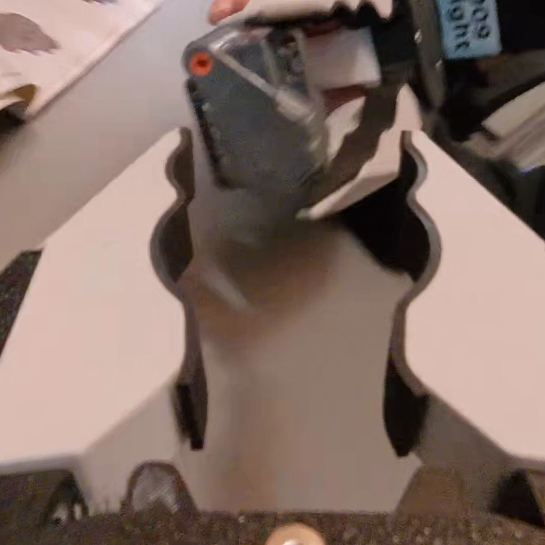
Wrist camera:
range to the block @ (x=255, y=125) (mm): 152
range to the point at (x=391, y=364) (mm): 82
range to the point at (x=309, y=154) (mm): 154
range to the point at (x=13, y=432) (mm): 70
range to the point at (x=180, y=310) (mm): 84
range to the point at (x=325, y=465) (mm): 251
